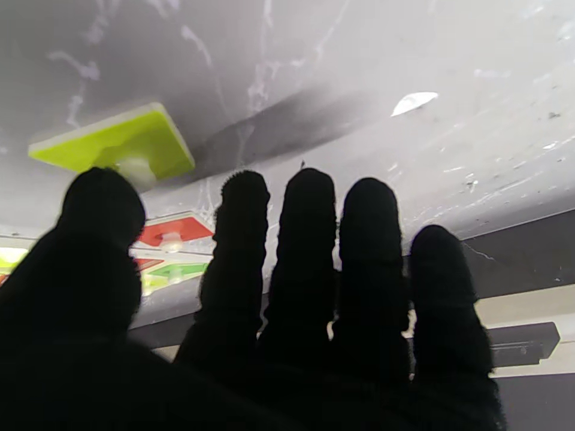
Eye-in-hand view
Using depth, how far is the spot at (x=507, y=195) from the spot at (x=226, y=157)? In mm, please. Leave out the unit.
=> 261
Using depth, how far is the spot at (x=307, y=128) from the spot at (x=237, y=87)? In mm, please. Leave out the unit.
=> 37
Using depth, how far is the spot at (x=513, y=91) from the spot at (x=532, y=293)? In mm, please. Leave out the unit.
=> 400
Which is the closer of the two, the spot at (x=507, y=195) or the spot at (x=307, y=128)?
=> spot at (x=307, y=128)
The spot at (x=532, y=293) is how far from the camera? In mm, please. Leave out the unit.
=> 433
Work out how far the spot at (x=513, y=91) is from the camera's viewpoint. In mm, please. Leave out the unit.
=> 133
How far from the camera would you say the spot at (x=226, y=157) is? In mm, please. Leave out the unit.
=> 131
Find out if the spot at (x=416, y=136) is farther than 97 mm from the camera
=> Yes.
